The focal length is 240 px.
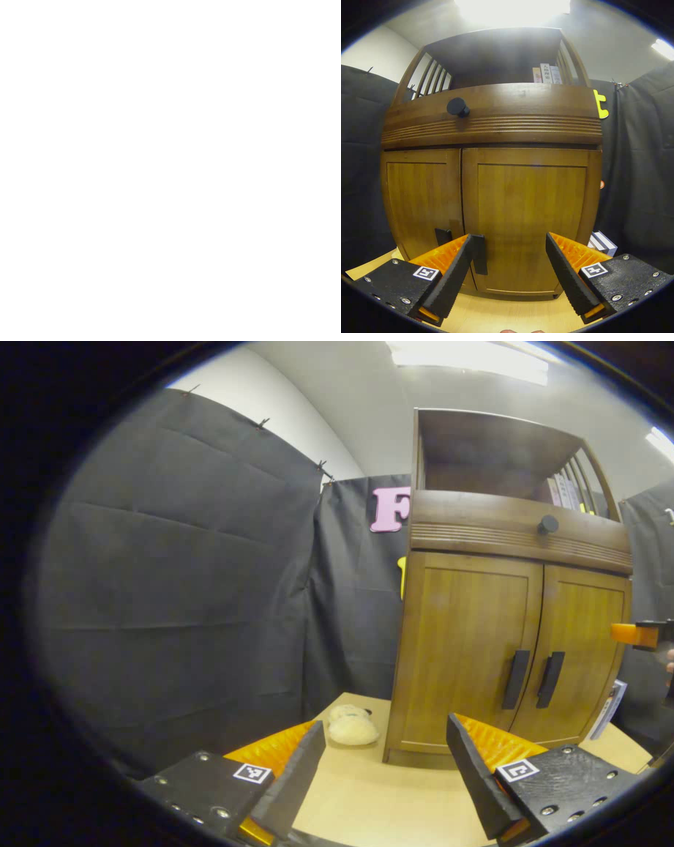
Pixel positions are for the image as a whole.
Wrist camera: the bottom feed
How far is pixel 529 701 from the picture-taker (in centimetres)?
25.8

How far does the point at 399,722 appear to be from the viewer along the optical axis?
1.189 ft

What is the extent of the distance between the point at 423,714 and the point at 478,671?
13.1 centimetres

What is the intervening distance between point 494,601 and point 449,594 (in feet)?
0.249

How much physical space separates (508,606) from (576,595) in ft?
0.464

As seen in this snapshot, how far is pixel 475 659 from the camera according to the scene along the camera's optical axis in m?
0.314

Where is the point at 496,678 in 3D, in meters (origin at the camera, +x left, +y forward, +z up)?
(-0.259, 0.296, -0.159)

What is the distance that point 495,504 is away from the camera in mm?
313

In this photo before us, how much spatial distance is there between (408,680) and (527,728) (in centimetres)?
26.9

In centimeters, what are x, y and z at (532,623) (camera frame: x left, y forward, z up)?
(-30.7, 27.5, -5.3)

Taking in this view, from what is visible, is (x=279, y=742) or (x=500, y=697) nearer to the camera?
(x=279, y=742)

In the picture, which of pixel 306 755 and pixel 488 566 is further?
pixel 488 566

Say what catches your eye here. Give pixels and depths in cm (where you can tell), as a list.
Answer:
- double-door shoe cabinet (507, 627): 29.4 cm
- pale fluffy slipper (351, 727)
- open shelf (496, 451)
- round dark knob (547, 524): 25.2 cm
- light wooden desk (378, 789)

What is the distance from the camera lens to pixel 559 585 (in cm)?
25.0

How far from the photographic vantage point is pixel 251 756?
8.4 centimetres

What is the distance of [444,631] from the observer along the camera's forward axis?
33.6cm

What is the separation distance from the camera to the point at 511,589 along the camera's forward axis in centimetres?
29.3
